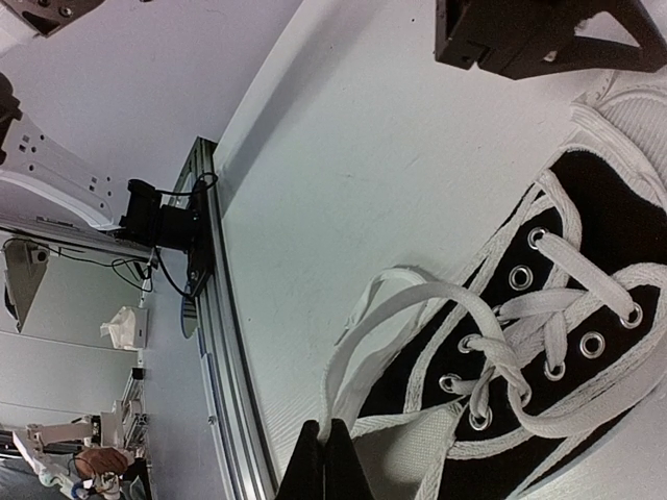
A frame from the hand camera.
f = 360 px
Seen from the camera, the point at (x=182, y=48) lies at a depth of 467 mm.
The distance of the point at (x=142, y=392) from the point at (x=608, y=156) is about 923 mm.
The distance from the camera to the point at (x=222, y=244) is 472 mm.
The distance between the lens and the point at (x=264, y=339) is 341 mm.
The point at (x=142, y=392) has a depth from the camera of 744 mm.
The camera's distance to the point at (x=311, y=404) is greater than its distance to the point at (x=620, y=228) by 176 mm.
